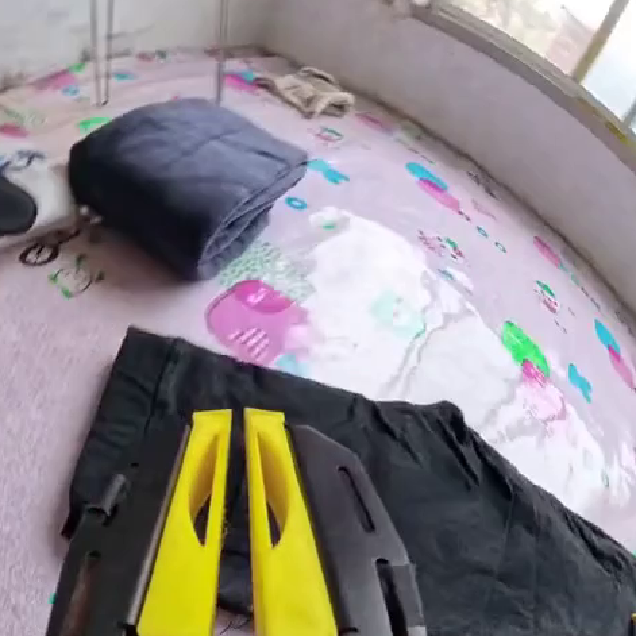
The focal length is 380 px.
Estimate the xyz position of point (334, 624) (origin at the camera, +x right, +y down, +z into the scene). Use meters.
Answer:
(0.006, 0.053, 0.054)

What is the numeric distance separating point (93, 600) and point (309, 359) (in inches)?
15.63

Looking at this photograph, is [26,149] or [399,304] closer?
[26,149]

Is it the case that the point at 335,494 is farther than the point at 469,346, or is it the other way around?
the point at 469,346

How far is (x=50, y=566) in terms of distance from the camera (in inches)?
7.78

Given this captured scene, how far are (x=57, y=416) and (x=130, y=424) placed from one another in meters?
0.077

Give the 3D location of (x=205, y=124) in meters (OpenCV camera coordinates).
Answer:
(-0.134, -0.267, 0.478)

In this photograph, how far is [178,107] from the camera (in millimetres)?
471

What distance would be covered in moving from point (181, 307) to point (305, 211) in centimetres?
32.3

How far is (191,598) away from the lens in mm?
53

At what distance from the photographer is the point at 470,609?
0.307m

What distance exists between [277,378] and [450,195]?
86.7 cm

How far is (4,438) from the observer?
245 millimetres

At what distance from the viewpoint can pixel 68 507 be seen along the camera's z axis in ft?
0.772

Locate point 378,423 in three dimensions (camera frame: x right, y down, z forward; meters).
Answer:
(0.068, 0.109, 0.402)

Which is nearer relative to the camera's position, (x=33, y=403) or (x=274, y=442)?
(x=274, y=442)

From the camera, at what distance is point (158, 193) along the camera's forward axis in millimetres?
396

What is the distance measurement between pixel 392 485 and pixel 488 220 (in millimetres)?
907

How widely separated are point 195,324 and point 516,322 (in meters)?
0.621

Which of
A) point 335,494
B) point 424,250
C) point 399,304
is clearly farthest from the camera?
point 424,250

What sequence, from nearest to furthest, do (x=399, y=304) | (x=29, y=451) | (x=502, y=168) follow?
1. (x=29, y=451)
2. (x=399, y=304)
3. (x=502, y=168)

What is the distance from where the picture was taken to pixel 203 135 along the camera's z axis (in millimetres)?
462

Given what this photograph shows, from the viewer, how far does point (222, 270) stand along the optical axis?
482mm
